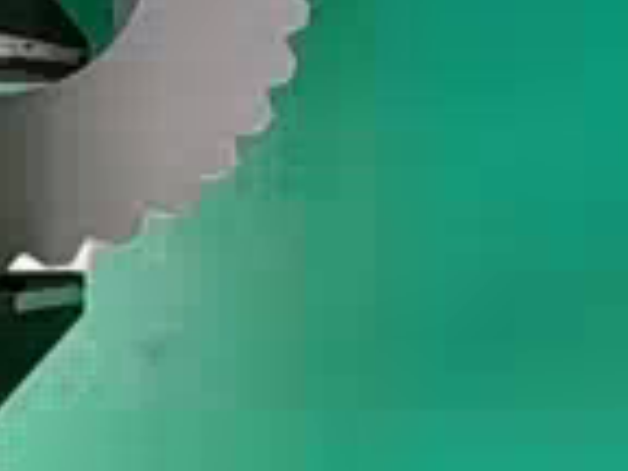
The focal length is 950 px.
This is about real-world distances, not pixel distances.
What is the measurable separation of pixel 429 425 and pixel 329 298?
0.179ft

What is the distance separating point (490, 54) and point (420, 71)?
0.022 metres

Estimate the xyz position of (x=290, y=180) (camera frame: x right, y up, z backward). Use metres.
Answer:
(-0.006, 0.016, -0.284)

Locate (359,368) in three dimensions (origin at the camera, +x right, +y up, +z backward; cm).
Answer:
(1.5, -4.1, -30.1)

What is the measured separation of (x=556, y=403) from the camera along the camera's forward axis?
30.8 cm

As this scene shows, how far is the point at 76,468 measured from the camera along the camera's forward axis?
303 millimetres

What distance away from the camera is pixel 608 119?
0.283 meters

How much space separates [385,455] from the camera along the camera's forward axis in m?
0.309

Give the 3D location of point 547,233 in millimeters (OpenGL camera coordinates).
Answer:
(74, 1, -293)

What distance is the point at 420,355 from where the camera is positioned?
0.987 feet

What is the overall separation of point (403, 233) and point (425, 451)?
74mm

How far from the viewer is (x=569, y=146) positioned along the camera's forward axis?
285 mm

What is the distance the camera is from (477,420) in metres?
0.308

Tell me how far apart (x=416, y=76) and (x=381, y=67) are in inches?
0.42

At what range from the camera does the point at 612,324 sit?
0.991 ft

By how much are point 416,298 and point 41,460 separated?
0.122m

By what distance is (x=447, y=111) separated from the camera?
0.279 metres
